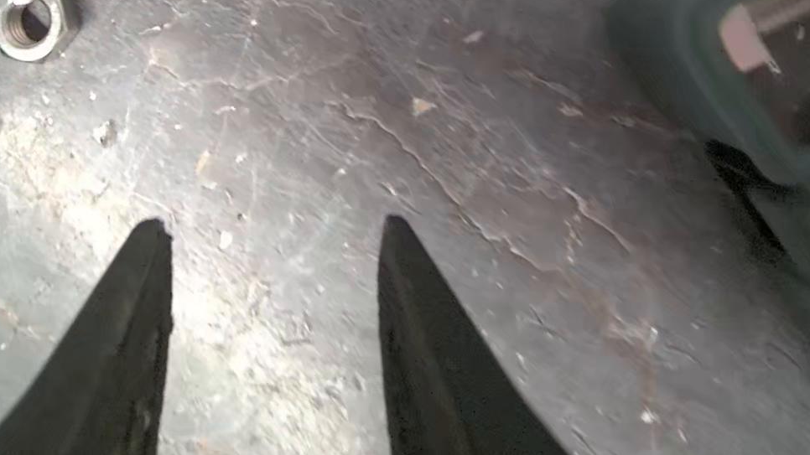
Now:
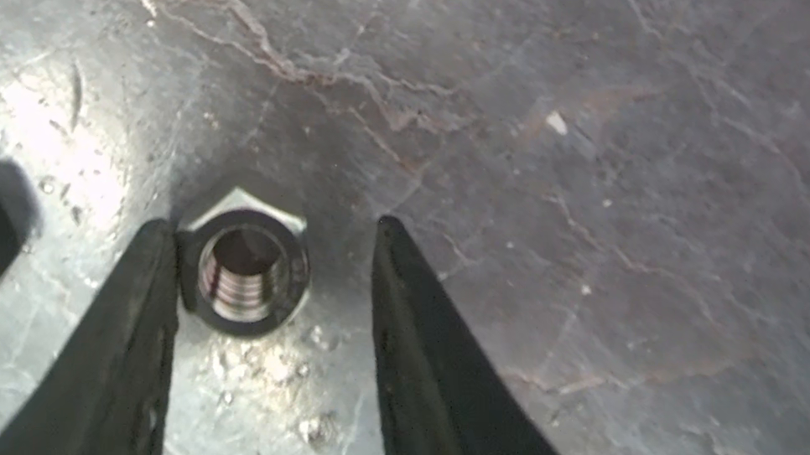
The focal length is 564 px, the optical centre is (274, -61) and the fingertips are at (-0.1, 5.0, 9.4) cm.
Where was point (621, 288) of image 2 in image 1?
[274, 18]
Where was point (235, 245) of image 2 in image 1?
[30, 16]
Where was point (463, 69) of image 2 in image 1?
out of view
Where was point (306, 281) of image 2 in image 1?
[80, 31]
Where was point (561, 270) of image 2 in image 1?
[236, 12]
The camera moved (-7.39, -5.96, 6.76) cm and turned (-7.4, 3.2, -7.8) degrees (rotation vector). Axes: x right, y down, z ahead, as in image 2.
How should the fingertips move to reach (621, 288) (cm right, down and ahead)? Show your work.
Match in image 1: (274, 18)
Lens distortion: small
With the camera's turn undone = (274, 18) rotated by (7.4, -3.2, 7.8) degrees = (237, -58)
Parallax in x = 237 - 621 = -384 px
Pixels from centre = 237 - 274 = -37 px
Depth = (focal length * move right - pixels from centre * move ahead) / parallax = (564 * (-7.39) - (-37) * 6.76) / (-384) = (-4167.96 - (-250.12)) / (-384) = -3917.84 / (-384) = 10.2 cm
Right of the camera ≈ 6.3 cm
Down from the camera ≈ 5.9 cm
From the fingertips = (right, down, depth) - fingertips = (6.3, 5.9, 10.2) - (-0.1, 5.0, 9.4) = (6.4, 0.9, 0.8) cm
Between the fingers? no
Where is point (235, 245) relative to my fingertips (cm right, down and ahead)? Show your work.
Match in image 1: (30, 16)
Lens distortion: small
With the camera's turn undone = (30, 16) rotated by (7.4, -3.2, 7.8) degrees = (-10, -93)
Parallax in y = -93 - 245 = -338 px
Pixels from centre = -93 - (-61) = -32 px
Depth = (focal length * move down - pixels from centre * move ahead) / parallax = (564 * (-5.96) - (-32) * 6.76) / (-338) = (-3361.44 - (-216.32)) / (-338) = -3145.12 / (-338) = 9.3 cm
Right of the camera ≈ -0.7 cm
Down from the camera ≈ 4.7 cm
From the fingertips = (right, down, depth) - fingertips = (-0.7, 4.7, 9.3) - (-0.1, 5.0, 9.4) = (-0.6, -0.3, -0.1) cm
Between the fingers? yes
